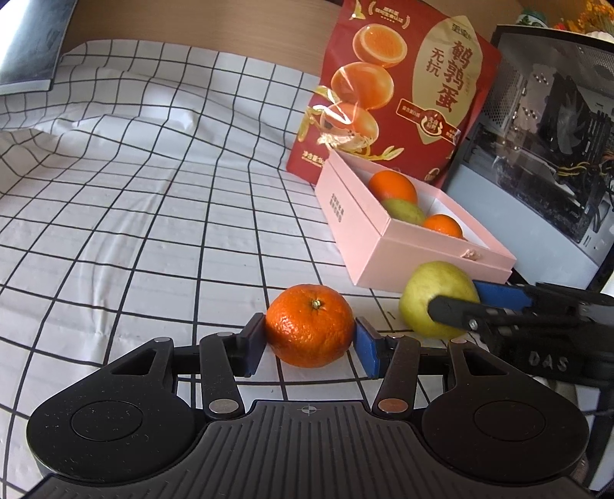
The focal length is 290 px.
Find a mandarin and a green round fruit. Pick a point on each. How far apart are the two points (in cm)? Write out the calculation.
Mandarin: at (310, 319), depth ≈ 12.8 cm
Green round fruit: at (433, 279), depth ≈ 18.8 cm
Difference across the image ≈ 8.8 cm
Depth difference = 18.8 − 12.8 = 6.0 cm
Total distance = √(difference across the image² + depth difference²) = √(8.8² + 6.0²) = 10.7 cm
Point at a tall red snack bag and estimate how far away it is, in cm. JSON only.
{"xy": [408, 75], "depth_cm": 33.4}
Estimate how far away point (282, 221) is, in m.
0.296
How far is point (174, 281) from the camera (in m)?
0.177
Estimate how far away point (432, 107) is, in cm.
35.5
